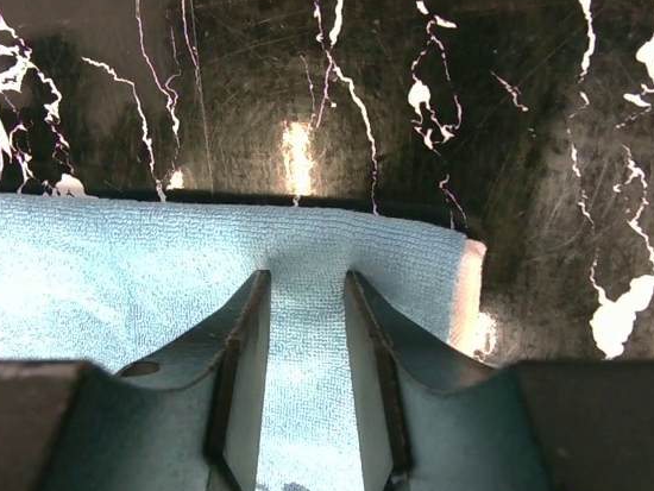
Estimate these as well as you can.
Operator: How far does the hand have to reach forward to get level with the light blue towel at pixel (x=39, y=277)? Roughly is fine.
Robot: 2cm
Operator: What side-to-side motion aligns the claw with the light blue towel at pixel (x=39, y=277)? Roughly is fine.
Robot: left 11cm
